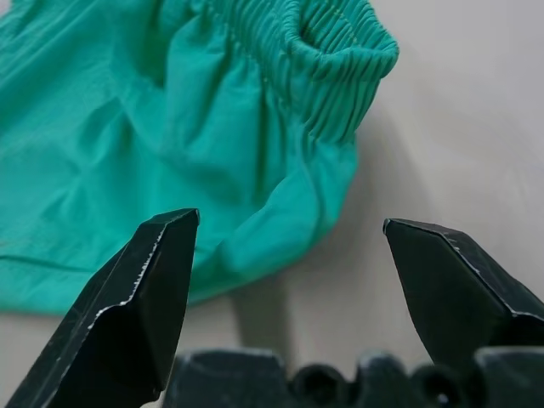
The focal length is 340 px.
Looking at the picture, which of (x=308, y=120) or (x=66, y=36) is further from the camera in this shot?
(x=66, y=36)

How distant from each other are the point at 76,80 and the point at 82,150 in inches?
1.80

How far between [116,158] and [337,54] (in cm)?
9.7

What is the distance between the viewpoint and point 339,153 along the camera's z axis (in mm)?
109

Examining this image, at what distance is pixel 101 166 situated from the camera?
137 mm

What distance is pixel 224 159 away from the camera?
0.118 metres

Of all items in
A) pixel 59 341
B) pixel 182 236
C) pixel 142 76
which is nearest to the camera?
pixel 59 341

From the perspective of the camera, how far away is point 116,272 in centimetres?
6.3

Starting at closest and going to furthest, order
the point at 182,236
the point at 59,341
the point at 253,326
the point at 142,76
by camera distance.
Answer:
the point at 59,341, the point at 182,236, the point at 253,326, the point at 142,76

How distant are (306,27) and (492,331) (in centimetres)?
10.0

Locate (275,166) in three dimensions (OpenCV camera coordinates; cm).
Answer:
(0.3, -1.3, 11.8)

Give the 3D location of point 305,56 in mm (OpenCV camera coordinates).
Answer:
(11, -43, 98)

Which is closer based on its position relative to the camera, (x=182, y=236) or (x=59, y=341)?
(x=59, y=341)

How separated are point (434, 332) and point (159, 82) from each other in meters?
0.144

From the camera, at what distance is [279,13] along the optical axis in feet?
0.375

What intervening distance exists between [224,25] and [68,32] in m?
0.088

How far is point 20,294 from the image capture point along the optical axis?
0.122 m

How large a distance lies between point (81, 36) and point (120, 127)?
2.41 inches

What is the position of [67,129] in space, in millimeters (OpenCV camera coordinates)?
(-90, -33, 151)

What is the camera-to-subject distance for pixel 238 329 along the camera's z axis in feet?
0.377

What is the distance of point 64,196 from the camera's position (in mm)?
136

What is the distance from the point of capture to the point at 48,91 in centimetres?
16.6
